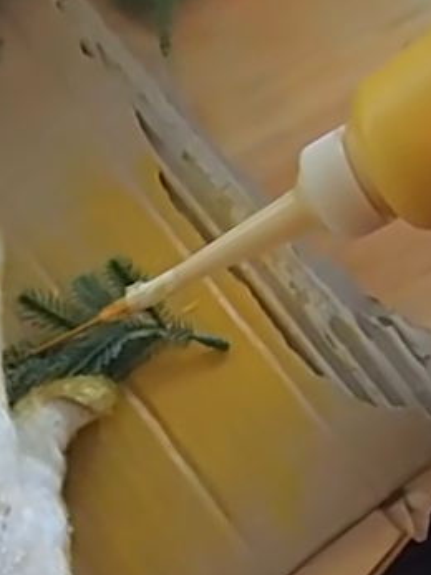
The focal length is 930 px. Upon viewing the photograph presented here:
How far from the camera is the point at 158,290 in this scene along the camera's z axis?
11.36 inches

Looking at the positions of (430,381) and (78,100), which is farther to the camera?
(78,100)

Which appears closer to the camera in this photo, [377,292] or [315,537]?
[315,537]

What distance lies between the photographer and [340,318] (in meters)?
0.316

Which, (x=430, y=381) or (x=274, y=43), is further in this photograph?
(x=274, y=43)

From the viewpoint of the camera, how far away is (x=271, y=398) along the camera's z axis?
1.002ft

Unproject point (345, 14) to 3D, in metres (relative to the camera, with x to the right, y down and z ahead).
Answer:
(0.052, -0.108, 0.376)

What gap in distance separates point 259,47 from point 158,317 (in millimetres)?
126

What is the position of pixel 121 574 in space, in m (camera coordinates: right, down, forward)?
(-0.029, 0.090, 0.287)

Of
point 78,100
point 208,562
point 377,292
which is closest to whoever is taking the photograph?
point 208,562

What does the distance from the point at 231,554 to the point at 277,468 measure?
31 millimetres

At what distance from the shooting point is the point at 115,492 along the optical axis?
29.6cm

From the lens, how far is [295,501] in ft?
0.958

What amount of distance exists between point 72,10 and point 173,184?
86 millimetres

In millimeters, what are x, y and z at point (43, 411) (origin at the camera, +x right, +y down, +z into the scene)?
(-52, 38, 284)

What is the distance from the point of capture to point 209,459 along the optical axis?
0.982ft

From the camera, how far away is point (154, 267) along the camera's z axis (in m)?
0.325

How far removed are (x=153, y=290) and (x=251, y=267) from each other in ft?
0.158

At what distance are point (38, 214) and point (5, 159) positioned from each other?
0.026 meters

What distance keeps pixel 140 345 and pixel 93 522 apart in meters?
0.060

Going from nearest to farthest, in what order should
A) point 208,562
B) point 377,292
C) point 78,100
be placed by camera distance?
point 208,562 → point 377,292 → point 78,100

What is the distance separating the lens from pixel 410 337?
1.031ft

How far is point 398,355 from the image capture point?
31.0 cm
